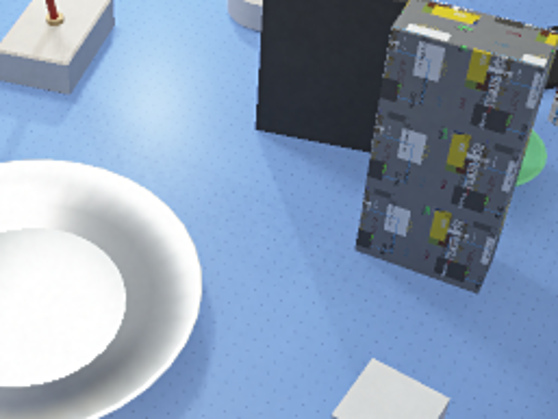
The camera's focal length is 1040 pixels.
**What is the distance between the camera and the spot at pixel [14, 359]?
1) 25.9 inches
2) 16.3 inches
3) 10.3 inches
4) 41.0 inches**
1

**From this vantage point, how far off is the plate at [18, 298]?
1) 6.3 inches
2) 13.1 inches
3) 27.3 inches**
3

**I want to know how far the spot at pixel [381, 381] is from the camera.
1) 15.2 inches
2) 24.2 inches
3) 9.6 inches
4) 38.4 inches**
2

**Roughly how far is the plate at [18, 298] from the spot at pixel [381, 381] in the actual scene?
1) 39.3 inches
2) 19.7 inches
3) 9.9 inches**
3

